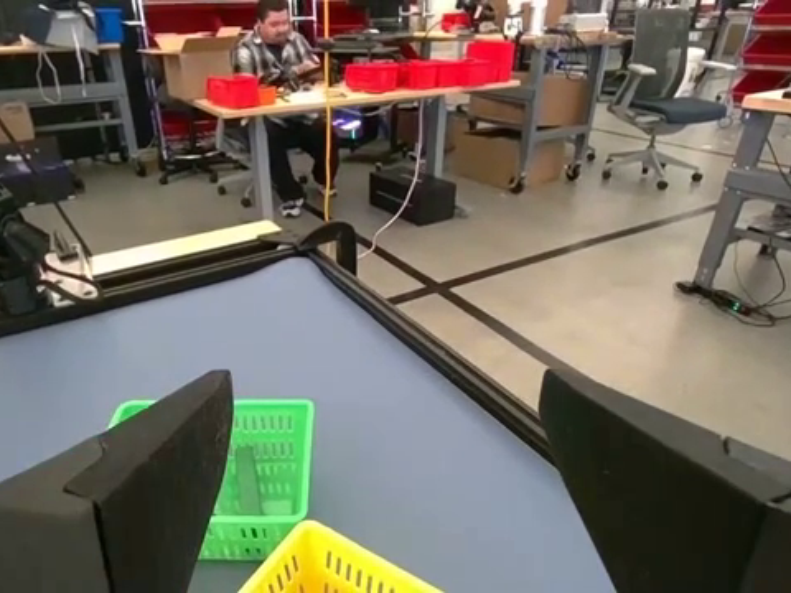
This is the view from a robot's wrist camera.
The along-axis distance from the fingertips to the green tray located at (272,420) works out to 25.5 centimetres.
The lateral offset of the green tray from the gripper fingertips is 6.0 centimetres left.
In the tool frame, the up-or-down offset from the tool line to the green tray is 17.7 centimetres down.
